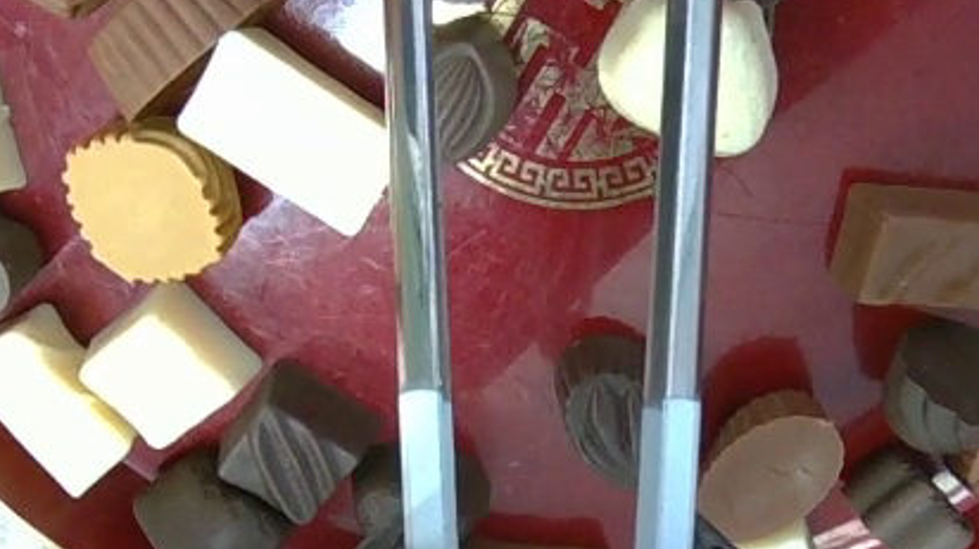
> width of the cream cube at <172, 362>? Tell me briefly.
Somewhere near 2.7cm.
